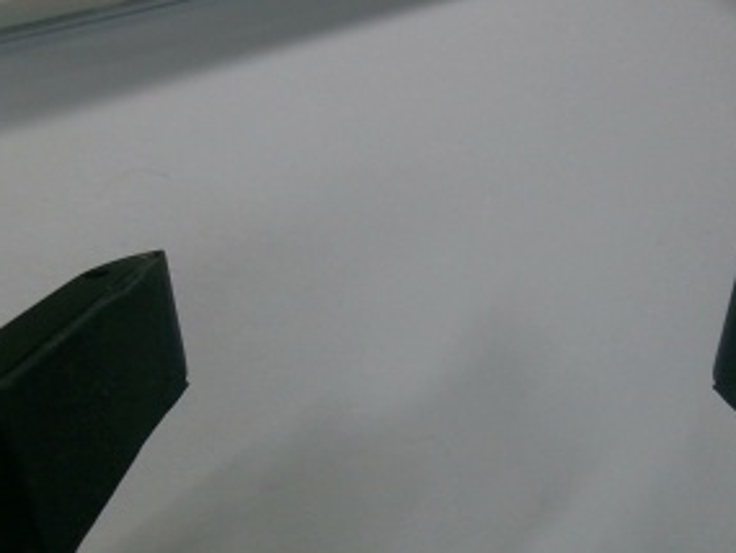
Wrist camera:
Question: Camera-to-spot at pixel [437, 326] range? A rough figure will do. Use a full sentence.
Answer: Along the camera's viewing axis, the spot at pixel [437, 326] is 0.16 meters out.

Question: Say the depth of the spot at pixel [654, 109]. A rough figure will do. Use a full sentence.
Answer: The spot at pixel [654, 109] sits 0.24 meters from the camera.

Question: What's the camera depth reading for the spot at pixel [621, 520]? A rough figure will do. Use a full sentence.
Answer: The spot at pixel [621, 520] lies at roughly 0.13 meters from the camera.

